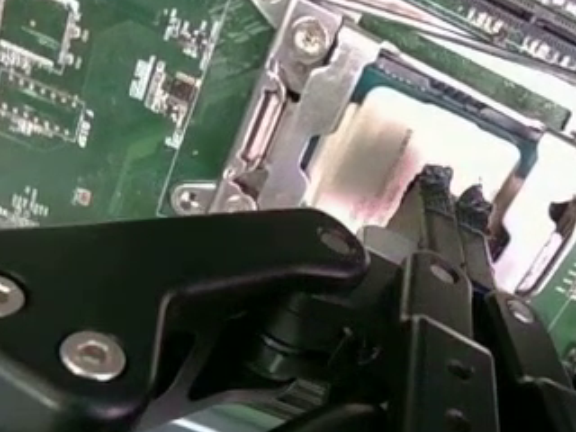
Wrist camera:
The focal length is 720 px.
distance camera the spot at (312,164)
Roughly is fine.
0.17m
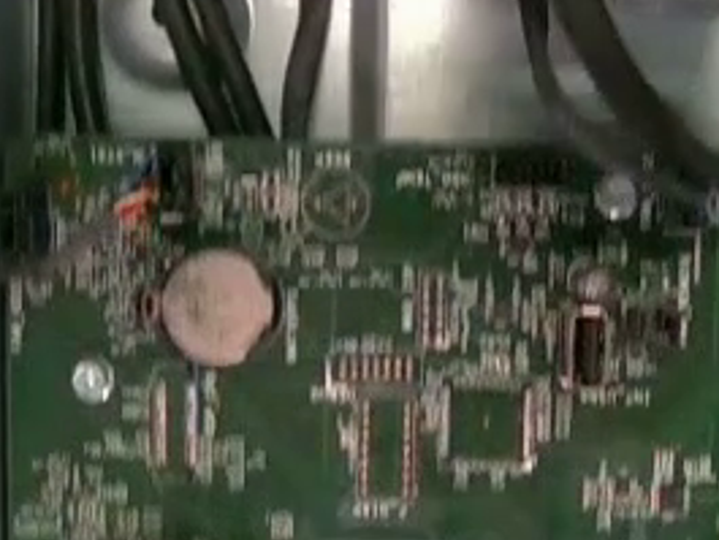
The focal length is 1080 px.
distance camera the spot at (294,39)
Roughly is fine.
0.21m
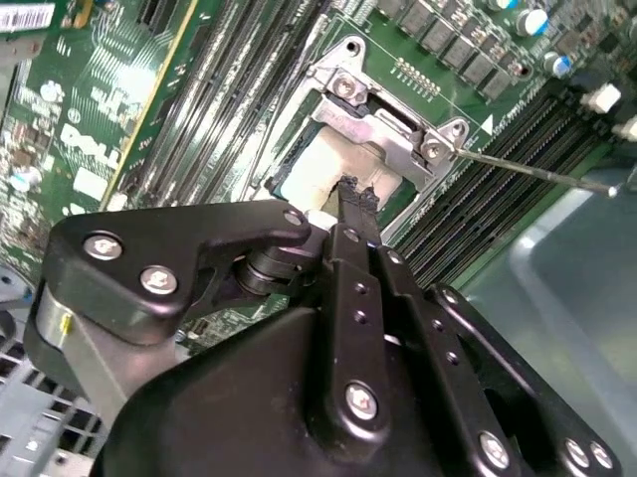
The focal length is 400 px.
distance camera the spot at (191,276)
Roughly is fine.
0.08m
